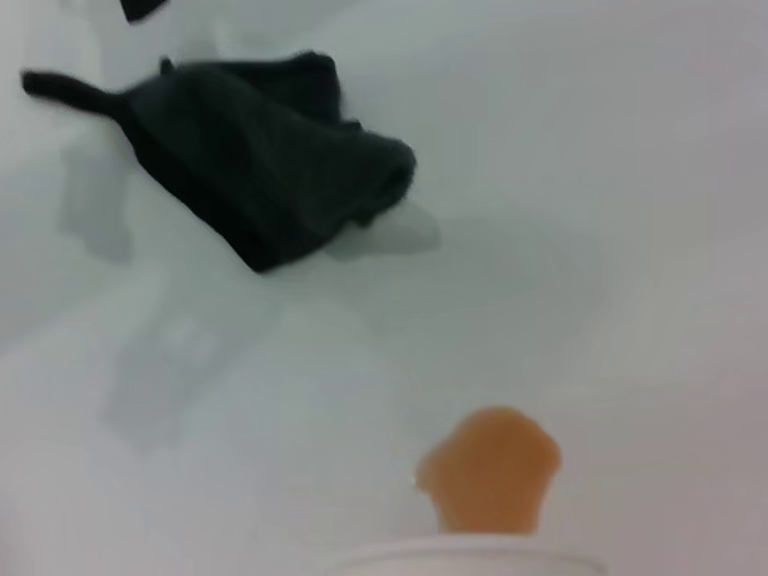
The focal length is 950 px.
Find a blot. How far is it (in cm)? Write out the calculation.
Location: (487, 477)
Endpoints: (417, 470), (556, 470)
Span in pixels = 556 - 417 = 139 px
True span ≈ 4.3 cm
Distance = focal length × true span / span in pixels = 950 × 4.3 / 139 = 29.4 cm
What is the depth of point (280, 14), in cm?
43.4
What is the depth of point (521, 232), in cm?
35.3
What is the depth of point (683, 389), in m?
0.31
